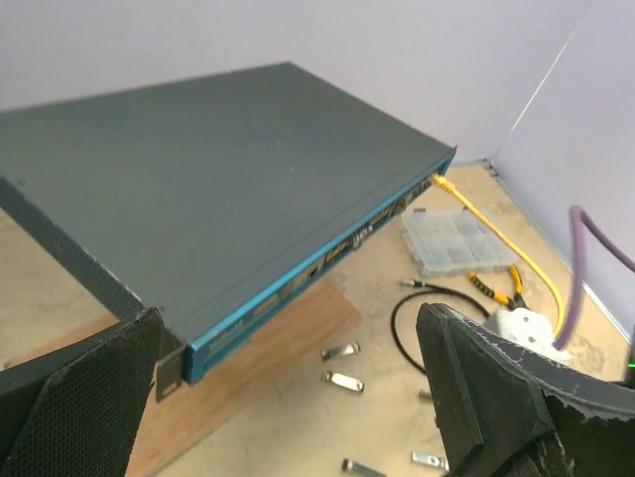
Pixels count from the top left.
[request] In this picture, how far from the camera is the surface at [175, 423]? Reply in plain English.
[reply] About 51.9 centimetres from the camera.
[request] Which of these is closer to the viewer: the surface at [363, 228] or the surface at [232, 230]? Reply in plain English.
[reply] The surface at [232, 230].
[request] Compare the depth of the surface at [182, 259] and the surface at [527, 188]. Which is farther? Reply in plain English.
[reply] The surface at [527, 188] is more distant.
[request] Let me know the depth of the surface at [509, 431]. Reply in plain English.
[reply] About 8.3 centimetres.
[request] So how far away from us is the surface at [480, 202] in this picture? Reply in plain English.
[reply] Roughly 96.9 centimetres from the viewpoint.
